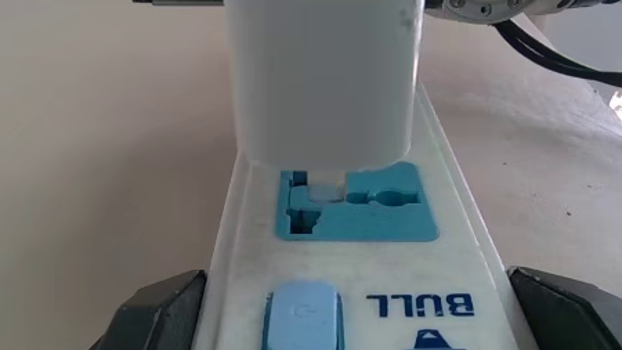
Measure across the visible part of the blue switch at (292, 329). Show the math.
Actual size ≈ 1.2 cm
Opposite edges: (266, 329), (340, 329)
Apparent size = 340 - 266 = 74 px
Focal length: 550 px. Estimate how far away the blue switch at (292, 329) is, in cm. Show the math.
Depth = focal length · actual size / apparent size = 550 · 1.2 / 74 = 8.9 cm
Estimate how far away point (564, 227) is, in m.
0.182
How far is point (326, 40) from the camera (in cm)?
6.4
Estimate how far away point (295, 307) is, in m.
0.088
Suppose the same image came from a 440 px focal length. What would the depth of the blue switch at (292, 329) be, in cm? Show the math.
Depth = focal length · actual size / apparent size = 440 · 1.2 / 74 = 7.1 cm
